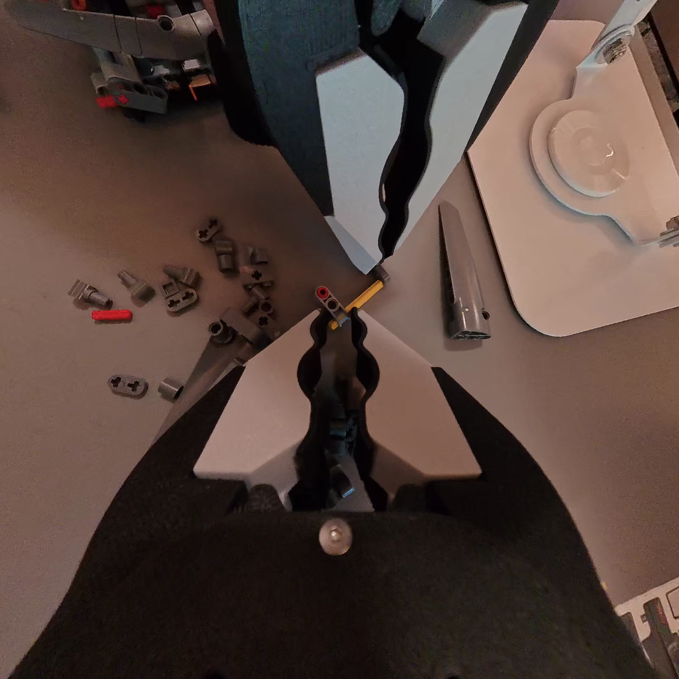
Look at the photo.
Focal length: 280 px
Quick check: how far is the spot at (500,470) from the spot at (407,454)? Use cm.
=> 2.0
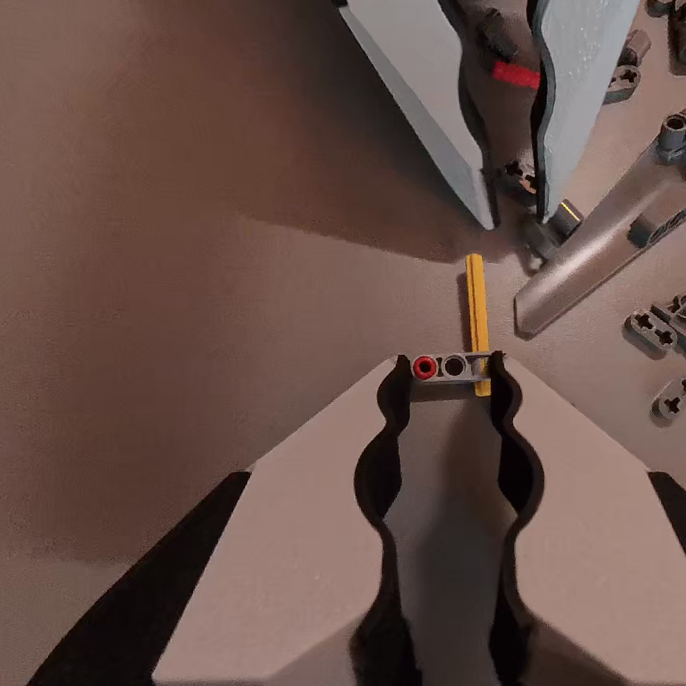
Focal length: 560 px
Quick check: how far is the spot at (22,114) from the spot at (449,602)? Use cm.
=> 17.8
